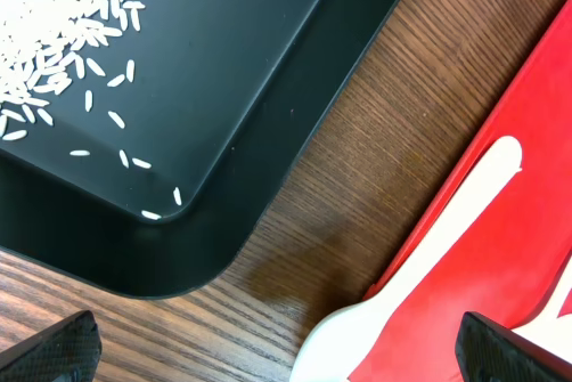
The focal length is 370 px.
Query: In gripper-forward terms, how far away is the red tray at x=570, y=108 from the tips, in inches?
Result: ~4.7 inches
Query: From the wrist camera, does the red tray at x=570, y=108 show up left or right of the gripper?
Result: right
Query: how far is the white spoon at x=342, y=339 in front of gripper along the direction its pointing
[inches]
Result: ~1.5 inches
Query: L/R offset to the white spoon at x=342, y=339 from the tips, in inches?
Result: right 1.0 inches
